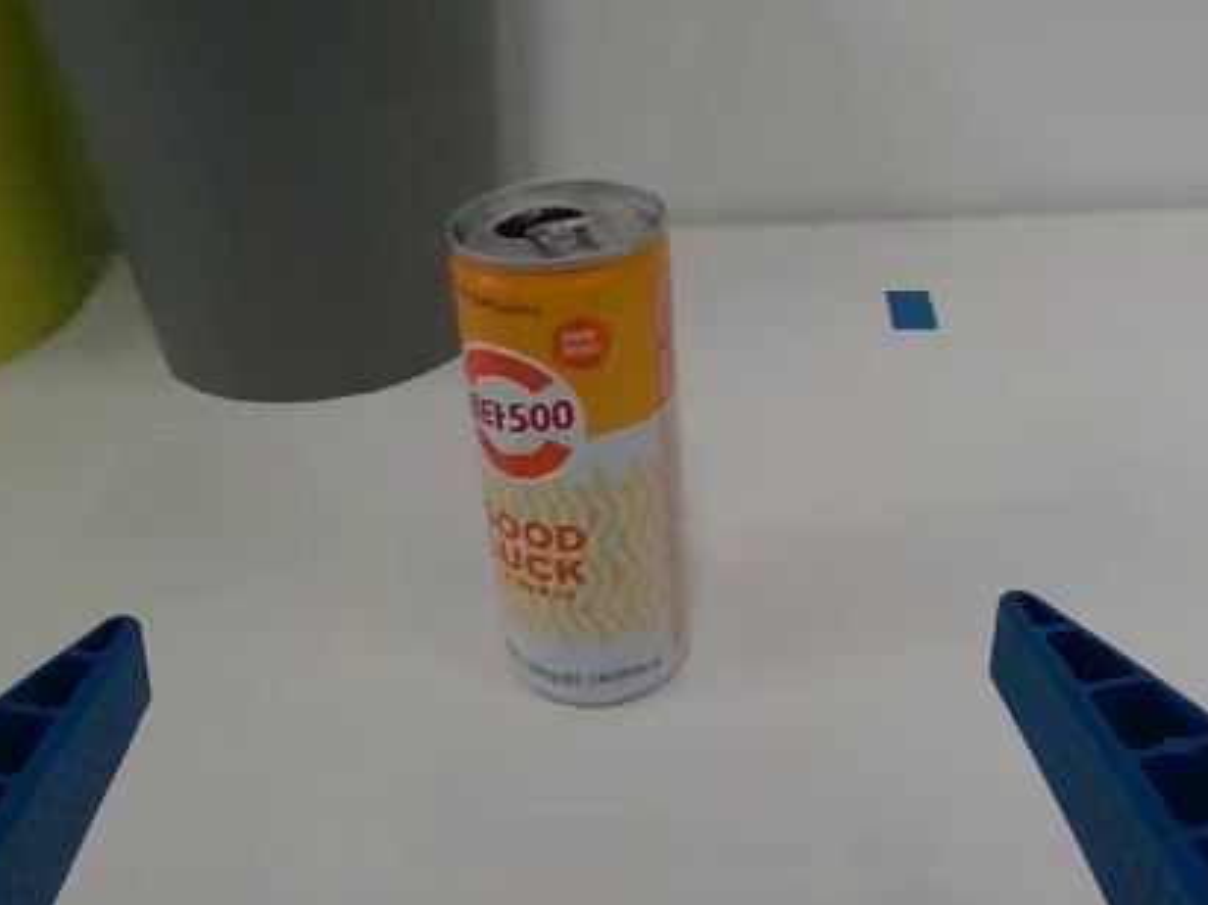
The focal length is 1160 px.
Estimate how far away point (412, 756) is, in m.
0.296
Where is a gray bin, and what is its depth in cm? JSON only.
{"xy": [280, 77], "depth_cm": 40.7}
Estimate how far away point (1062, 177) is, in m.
0.579
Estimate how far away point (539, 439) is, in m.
0.269
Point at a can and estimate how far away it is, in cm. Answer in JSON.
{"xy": [562, 318], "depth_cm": 25.3}
